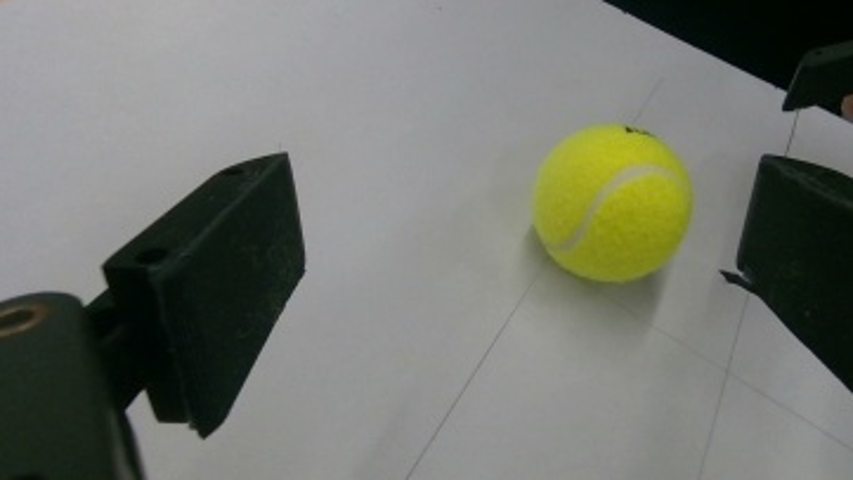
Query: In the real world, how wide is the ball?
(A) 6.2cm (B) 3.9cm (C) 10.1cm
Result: A
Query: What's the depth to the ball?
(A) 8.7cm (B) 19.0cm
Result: B
